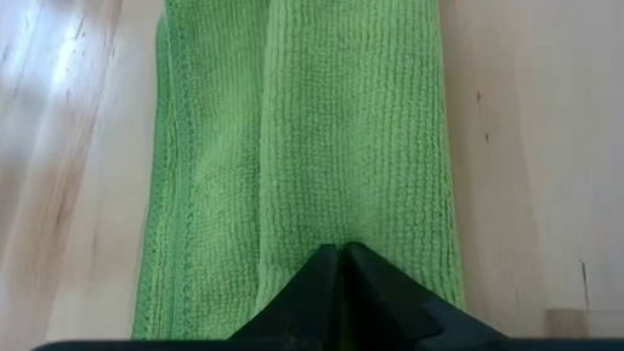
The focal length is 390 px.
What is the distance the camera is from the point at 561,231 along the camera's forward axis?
0.306ft

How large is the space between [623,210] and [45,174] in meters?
0.22

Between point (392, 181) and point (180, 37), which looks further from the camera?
point (180, 37)

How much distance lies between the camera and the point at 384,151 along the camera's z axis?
0.345 feet

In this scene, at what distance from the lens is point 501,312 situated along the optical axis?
0.304 feet

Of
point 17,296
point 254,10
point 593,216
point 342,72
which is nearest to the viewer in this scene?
point 593,216

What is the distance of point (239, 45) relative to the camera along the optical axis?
0.447ft

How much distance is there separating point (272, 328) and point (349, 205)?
5.1 cm

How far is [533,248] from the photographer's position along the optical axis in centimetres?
9.4

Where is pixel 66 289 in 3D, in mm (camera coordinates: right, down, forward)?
(-100, 46, 153)

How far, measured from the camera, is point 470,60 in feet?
0.38

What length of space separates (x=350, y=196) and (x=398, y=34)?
1.87 inches

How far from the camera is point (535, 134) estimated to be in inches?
4.03

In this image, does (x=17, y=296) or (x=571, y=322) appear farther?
(x=17, y=296)

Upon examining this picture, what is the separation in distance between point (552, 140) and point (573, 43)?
0.092 feet

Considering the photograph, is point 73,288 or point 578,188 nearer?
point 578,188

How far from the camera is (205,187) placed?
12.7cm

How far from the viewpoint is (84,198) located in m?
0.17

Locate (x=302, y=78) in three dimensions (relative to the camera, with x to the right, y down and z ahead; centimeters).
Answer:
(-0.3, -2.8, 11.5)

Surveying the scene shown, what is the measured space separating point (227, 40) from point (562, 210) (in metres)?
0.11

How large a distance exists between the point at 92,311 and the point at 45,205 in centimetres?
6.2

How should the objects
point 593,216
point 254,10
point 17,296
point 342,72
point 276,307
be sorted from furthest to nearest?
point 17,296, point 254,10, point 342,72, point 593,216, point 276,307

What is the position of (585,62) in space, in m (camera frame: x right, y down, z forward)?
(0.070, -0.029, 0.103)
